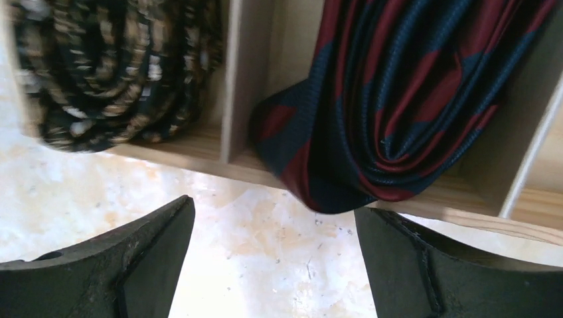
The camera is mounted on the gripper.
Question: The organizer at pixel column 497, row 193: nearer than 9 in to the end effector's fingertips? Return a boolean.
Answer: True

